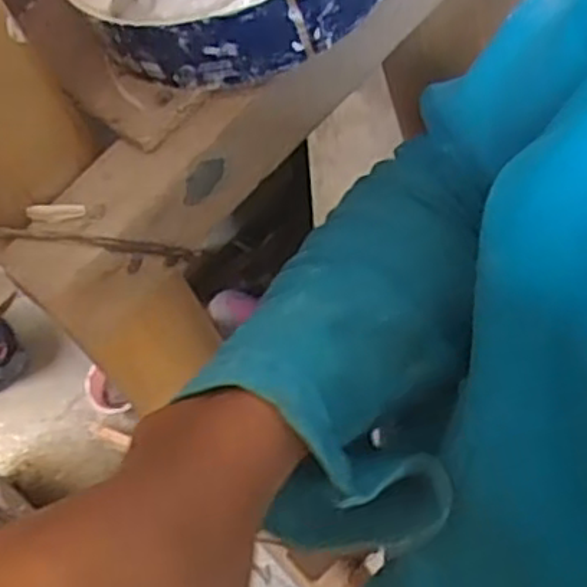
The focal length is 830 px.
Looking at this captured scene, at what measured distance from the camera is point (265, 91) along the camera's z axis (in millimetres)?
328

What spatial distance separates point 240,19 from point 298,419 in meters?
0.14

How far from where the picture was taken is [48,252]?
31.6cm

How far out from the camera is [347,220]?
1.235ft

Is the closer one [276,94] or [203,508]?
[203,508]

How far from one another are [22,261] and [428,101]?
198mm

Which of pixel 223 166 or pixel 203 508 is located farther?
pixel 223 166

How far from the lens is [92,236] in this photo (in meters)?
0.31

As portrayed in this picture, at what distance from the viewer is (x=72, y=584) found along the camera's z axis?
0.633 ft

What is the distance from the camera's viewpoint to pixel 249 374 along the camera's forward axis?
0.28 m

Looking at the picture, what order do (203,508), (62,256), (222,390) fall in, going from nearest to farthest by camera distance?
(203,508)
(222,390)
(62,256)

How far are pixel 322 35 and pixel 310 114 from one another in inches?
2.09

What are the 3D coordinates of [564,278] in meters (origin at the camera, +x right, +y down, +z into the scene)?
(0.083, -0.005, 0.254)

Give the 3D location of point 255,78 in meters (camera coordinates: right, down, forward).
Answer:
(-0.015, -0.084, 0.320)

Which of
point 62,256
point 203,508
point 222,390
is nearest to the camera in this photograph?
point 203,508

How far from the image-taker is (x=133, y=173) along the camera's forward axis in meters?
0.33

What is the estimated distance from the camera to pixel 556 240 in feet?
0.83

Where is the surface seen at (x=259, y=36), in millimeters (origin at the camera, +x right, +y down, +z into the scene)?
(-13, -95, 300)

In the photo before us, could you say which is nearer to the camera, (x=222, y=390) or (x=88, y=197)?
(x=222, y=390)

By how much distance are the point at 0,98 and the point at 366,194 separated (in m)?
0.17

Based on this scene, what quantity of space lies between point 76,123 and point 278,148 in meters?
0.09

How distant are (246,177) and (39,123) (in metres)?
0.09

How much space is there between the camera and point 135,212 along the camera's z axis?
0.32m
